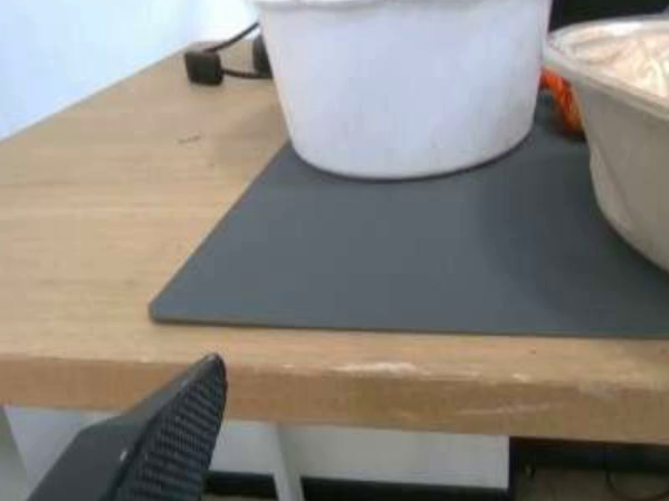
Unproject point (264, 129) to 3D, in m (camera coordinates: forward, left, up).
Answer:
(0.486, 0.059, 0.077)

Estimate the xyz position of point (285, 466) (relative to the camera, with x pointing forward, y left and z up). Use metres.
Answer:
(1.078, 0.096, -0.323)

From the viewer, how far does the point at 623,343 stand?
19.5 centimetres

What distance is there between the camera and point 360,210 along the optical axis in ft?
1.056

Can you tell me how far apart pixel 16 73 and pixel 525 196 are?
0.961 meters

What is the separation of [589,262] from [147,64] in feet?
2.702

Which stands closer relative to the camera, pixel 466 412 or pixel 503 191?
pixel 466 412

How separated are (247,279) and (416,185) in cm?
11.8

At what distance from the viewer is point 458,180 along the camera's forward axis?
1.099ft

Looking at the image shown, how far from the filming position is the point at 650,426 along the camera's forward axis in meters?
0.178

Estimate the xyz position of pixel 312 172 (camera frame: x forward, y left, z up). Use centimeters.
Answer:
(38.2, 1.4, 4.0)

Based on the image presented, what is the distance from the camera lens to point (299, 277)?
274 mm

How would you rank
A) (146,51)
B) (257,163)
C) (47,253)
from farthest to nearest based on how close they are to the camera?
(146,51) → (257,163) → (47,253)

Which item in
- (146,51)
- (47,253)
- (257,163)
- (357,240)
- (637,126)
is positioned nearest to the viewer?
(637,126)

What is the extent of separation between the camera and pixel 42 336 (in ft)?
0.920

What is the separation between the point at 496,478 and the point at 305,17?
2.932 ft

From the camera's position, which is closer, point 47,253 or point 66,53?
point 47,253

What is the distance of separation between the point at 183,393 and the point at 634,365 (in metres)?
0.159

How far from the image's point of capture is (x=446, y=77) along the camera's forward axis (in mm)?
316

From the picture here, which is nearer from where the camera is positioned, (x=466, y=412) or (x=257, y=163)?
(x=466, y=412)

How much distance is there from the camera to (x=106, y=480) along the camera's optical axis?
85 millimetres

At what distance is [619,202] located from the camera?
0.233 meters

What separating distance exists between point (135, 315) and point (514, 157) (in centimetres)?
23.7
